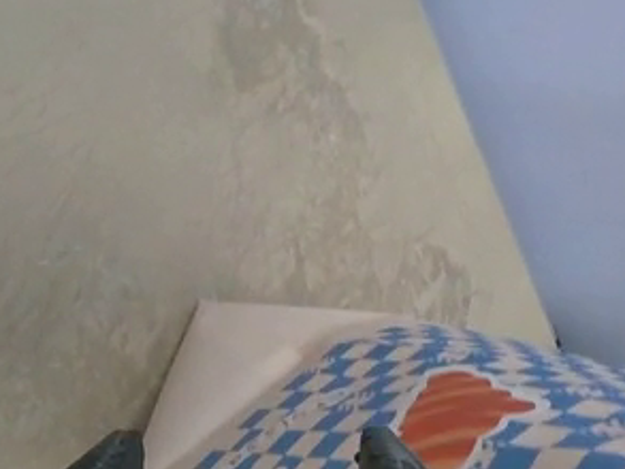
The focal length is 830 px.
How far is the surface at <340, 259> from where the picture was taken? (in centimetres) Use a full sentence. The distance from the camera to the surface at <340, 259> is 47.9 centimetres.
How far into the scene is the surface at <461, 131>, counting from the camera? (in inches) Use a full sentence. Along the camera's viewing axis, the surface at <461, 131> is 23.2 inches out.
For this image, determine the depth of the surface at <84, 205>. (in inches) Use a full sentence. The surface at <84, 205> is at a depth of 14.2 inches.
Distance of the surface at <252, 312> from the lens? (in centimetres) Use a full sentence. From the viewpoint of this photo, the surface at <252, 312> is 37.4 centimetres away.
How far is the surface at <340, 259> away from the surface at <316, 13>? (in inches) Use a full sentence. The real-world distance between the surface at <340, 259> and the surface at <316, 13> is approximately 5.6 inches.
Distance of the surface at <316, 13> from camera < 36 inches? yep
